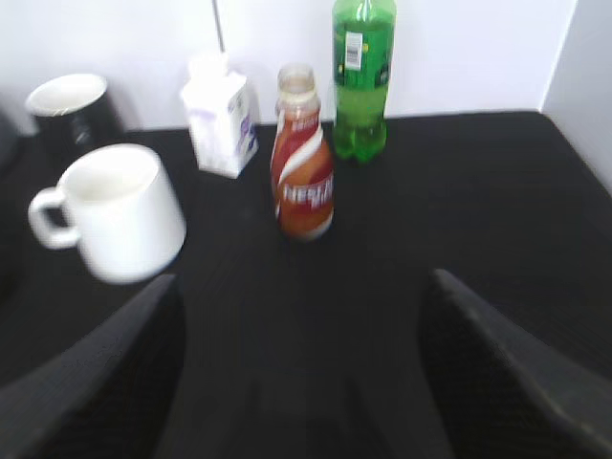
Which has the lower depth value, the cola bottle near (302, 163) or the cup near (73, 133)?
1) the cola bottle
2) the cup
1)
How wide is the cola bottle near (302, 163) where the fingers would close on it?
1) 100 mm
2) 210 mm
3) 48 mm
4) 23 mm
3)
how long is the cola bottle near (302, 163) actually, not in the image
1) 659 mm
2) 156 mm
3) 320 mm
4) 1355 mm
2)
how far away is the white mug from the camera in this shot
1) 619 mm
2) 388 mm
2)
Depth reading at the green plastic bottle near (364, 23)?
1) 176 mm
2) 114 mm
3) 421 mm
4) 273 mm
3)
